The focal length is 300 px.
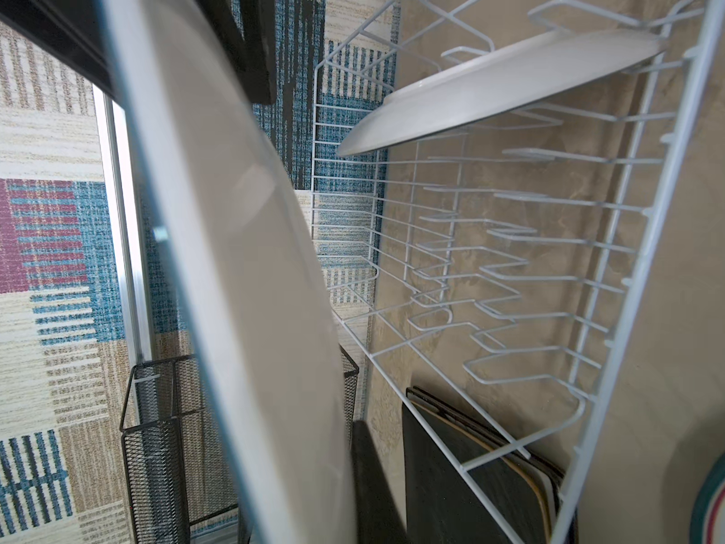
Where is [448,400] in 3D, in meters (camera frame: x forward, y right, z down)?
(0.397, 0.107, 0.152)

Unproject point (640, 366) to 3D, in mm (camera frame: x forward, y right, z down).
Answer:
(222, 189, 60)

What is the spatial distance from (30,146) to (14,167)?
30 millimetres

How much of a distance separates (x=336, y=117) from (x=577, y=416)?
1.523 feet

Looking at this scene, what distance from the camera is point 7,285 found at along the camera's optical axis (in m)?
0.358

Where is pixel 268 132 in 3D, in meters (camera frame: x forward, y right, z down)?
(0.454, -0.146, -0.201)

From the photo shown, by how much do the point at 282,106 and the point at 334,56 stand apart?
0.109m

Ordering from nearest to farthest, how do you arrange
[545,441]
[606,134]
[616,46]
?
1. [616,46]
2. [606,134]
3. [545,441]

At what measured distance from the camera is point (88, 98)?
0.347 metres

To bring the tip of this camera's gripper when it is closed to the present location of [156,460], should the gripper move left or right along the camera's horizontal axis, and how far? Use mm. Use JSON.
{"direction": "left", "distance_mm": 235}

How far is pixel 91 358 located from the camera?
0.426 m

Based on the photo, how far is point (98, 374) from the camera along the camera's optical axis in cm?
43.6

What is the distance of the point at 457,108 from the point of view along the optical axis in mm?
143

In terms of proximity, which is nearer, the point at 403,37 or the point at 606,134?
the point at 606,134

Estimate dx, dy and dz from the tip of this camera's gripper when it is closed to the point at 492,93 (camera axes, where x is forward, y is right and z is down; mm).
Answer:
(43, 65, -123)

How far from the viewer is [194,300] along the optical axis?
53mm

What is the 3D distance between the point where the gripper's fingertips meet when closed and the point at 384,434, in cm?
52.1

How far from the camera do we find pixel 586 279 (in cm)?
24.8

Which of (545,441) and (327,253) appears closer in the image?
(545,441)

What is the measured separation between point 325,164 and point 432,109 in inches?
14.73

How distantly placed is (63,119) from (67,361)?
1.016 feet

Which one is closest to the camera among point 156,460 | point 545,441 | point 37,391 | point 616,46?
point 616,46

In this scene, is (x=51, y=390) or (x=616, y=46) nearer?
(x=616, y=46)

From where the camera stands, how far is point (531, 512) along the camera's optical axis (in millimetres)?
69

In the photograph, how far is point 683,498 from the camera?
0.209 meters

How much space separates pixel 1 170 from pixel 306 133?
38.1 centimetres

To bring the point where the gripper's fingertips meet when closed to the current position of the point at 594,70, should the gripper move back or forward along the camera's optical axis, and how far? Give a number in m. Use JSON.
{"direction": "forward", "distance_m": 0.037}
